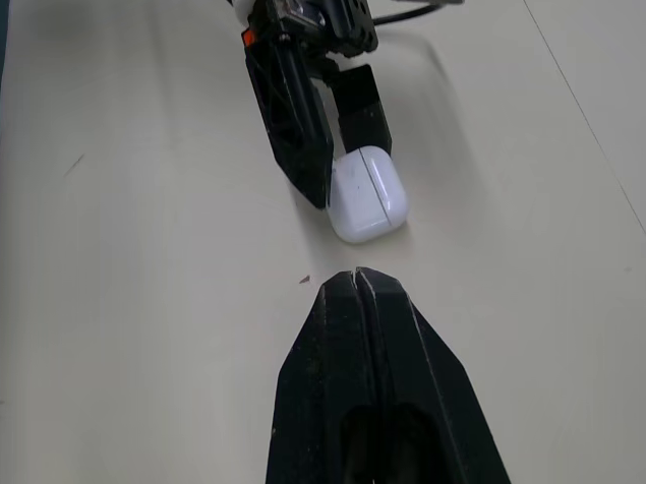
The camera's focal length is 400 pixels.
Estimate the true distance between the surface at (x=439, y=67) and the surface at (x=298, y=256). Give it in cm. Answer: 18cm
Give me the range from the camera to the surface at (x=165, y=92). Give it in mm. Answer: 255mm
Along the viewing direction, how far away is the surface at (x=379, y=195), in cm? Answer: 22cm
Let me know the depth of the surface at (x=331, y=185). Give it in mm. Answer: 222mm
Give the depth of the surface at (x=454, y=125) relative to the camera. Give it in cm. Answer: 27cm
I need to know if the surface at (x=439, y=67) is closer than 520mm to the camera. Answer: yes
